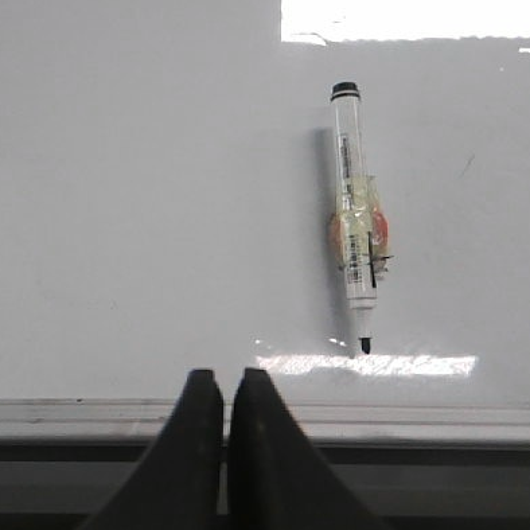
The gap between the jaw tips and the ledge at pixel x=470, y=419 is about 25 centimeters.
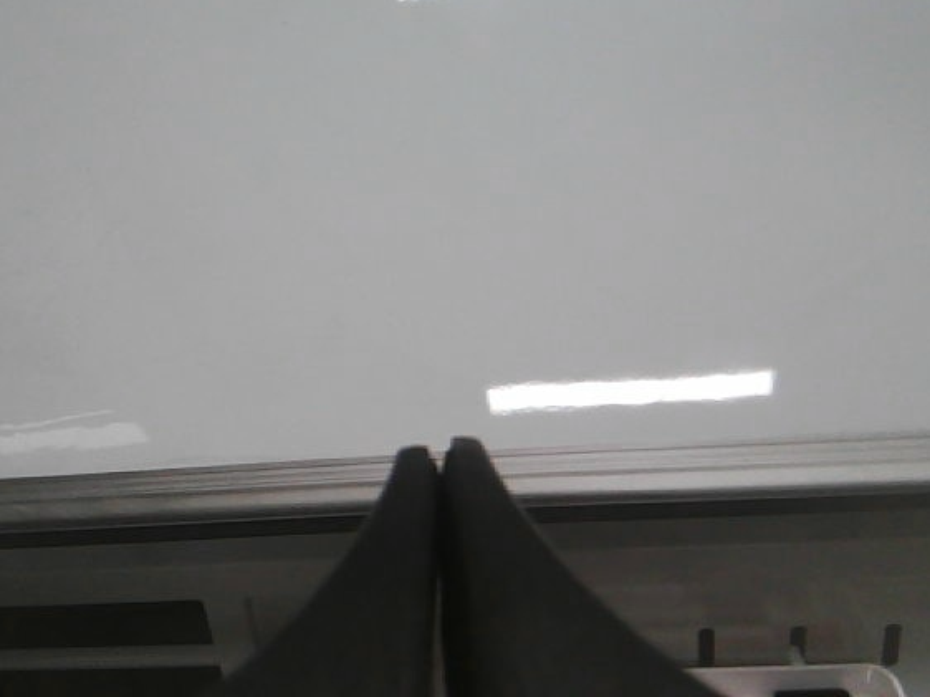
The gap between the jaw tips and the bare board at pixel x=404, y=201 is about 23 centimeters.
